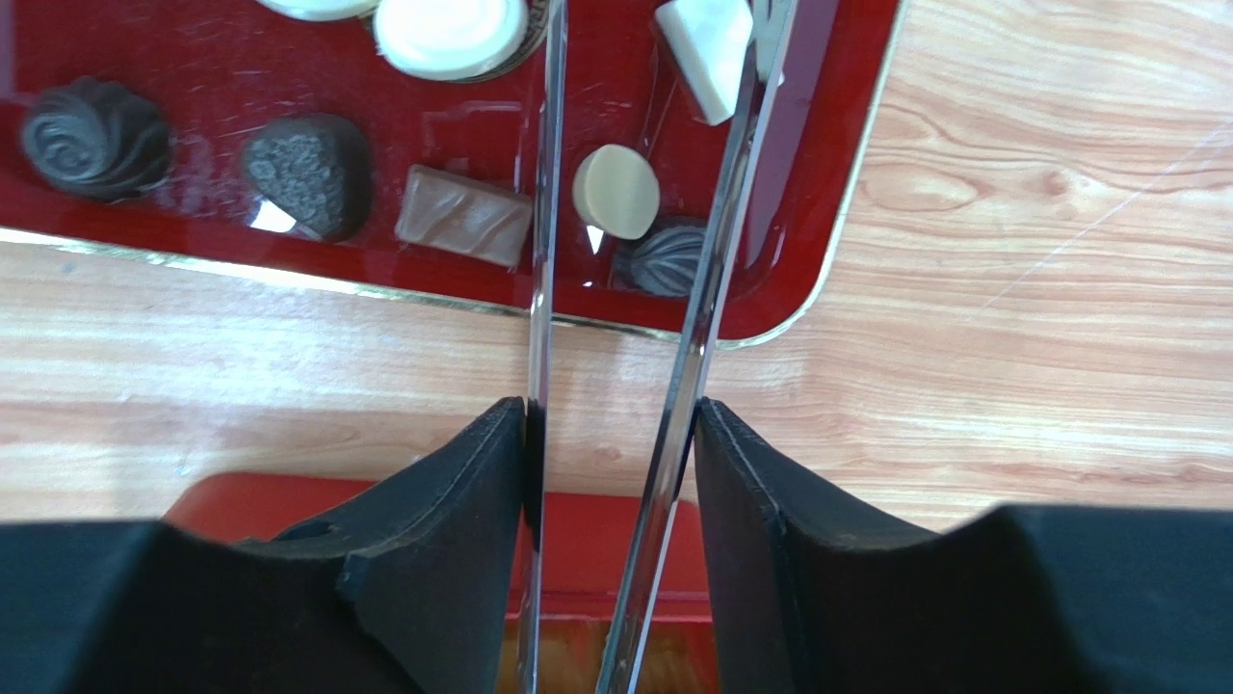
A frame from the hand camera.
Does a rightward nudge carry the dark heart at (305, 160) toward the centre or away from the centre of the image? Toward the centre.
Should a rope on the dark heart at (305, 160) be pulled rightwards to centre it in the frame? Yes.
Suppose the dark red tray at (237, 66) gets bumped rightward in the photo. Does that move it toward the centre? Yes.
